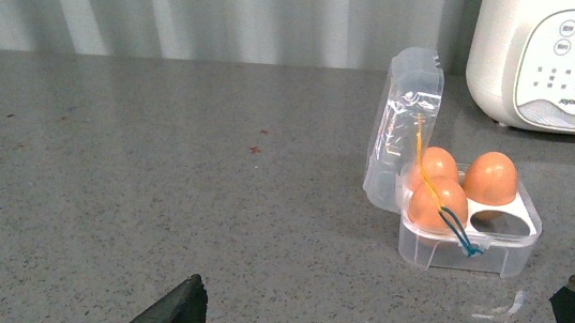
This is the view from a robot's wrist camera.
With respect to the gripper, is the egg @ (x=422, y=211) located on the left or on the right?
right
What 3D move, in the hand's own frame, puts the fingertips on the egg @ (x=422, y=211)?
right 4.8 centimetres, then down 8.7 centimetres, then forward 17.9 centimetres
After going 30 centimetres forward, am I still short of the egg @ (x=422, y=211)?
no
